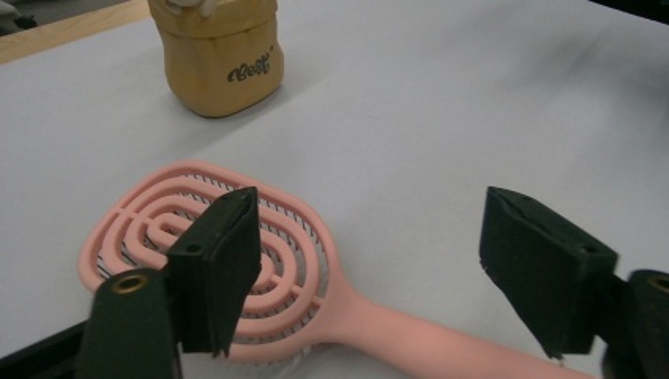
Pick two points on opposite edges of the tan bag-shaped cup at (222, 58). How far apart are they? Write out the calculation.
Real span ≈ 7.9 cm
Endpoints: (164, 58), (283, 58)
Apparent span = 283 - 164 = 119 px
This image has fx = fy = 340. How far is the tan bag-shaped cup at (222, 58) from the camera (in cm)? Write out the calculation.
Depth = focal length · real span / apparent span = 340 · 7.9 / 119 = 22.6 cm
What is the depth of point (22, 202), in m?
0.197
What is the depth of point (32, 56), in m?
0.286
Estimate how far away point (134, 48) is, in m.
0.300
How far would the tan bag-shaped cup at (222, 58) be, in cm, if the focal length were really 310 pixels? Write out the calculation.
Depth = focal length · real span / apparent span = 310 · 7.9 / 119 = 20.6 cm
